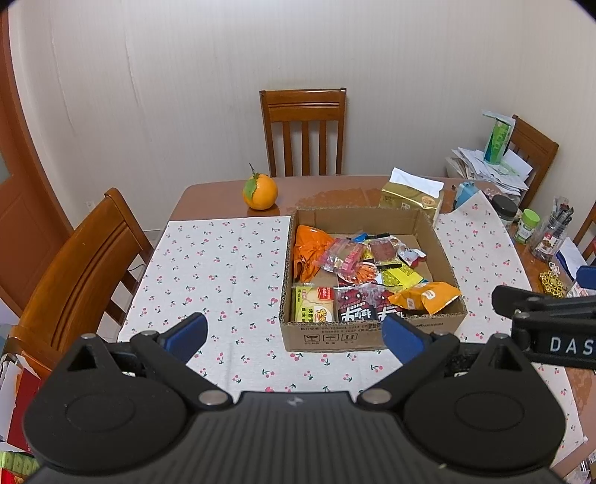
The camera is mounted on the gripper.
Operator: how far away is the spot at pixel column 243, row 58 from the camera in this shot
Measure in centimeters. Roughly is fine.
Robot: Roughly 100 centimetres
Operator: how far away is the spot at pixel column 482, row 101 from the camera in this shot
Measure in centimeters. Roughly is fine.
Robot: Roughly 106 centimetres
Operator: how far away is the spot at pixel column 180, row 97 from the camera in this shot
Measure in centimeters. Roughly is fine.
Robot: Roughly 111 centimetres
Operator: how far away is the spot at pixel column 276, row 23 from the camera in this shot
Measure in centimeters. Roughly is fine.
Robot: Roughly 89 centimetres
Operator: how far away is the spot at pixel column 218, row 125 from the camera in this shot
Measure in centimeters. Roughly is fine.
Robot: Roughly 122 centimetres
